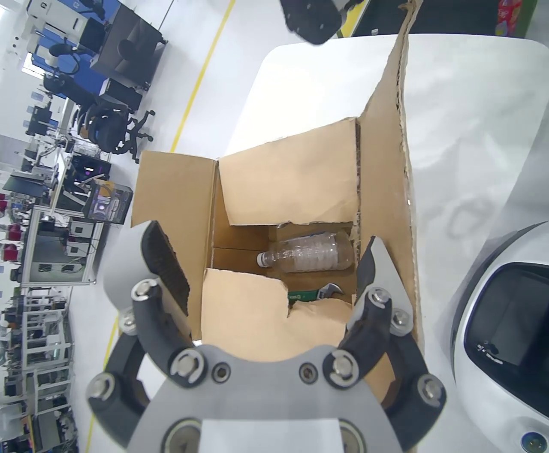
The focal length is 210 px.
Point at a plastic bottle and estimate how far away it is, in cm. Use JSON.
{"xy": [309, 258], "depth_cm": 35.9}
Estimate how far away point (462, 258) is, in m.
0.273
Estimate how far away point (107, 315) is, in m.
2.581
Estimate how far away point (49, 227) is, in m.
2.812
